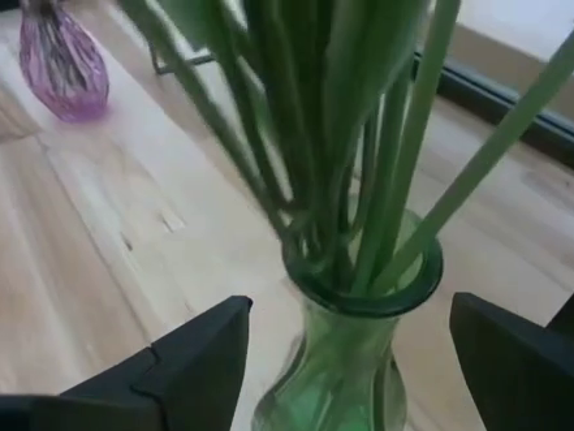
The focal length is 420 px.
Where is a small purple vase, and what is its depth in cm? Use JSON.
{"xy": [63, 64], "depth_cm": 31.6}
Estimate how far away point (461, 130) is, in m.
0.361
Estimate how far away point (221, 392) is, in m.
0.084
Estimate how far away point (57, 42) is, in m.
0.309
